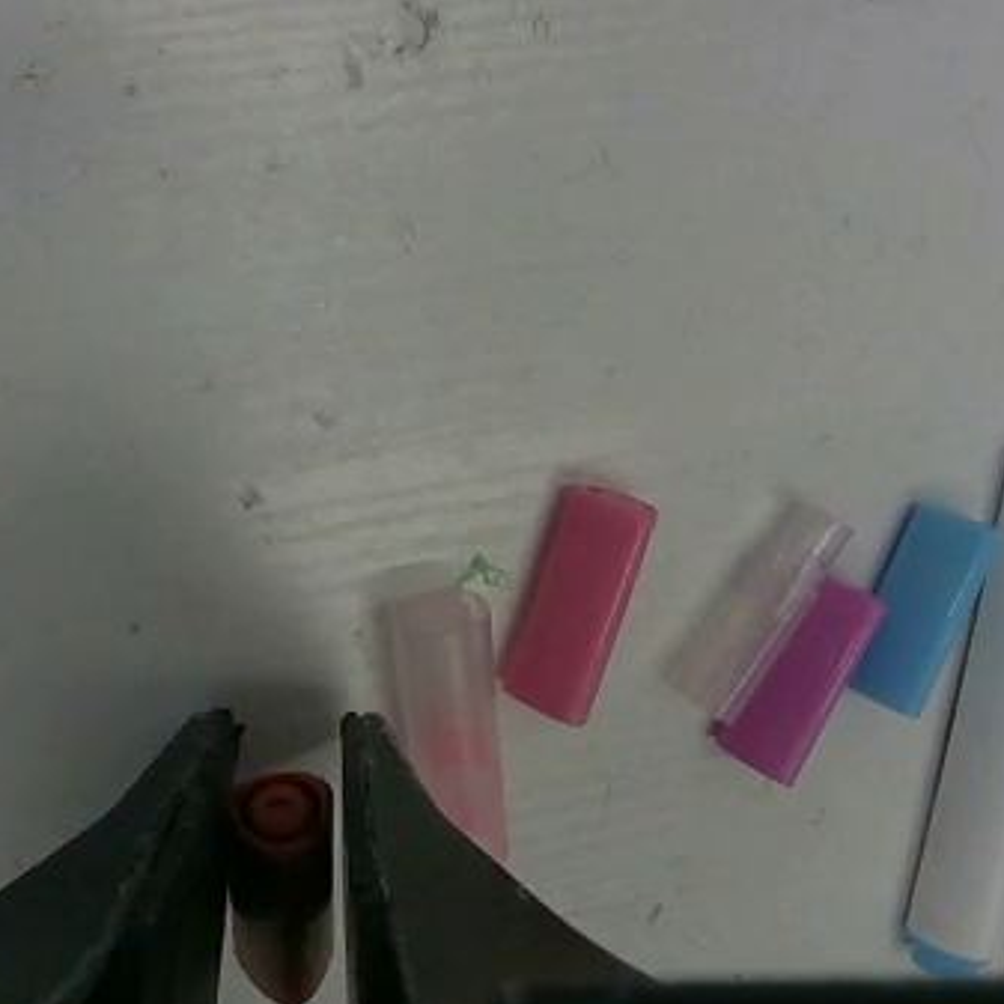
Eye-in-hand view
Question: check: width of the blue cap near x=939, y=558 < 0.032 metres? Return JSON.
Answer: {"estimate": true}

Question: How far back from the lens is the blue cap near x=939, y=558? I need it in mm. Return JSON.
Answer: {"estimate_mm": 168}

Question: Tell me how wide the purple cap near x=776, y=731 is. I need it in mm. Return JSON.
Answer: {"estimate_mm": 10}

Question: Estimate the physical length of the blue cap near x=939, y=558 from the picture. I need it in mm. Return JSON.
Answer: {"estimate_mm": 30}

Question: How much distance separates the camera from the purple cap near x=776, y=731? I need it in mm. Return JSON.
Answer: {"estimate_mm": 169}

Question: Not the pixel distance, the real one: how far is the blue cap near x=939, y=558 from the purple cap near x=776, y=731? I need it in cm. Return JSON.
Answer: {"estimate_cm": 3.5}

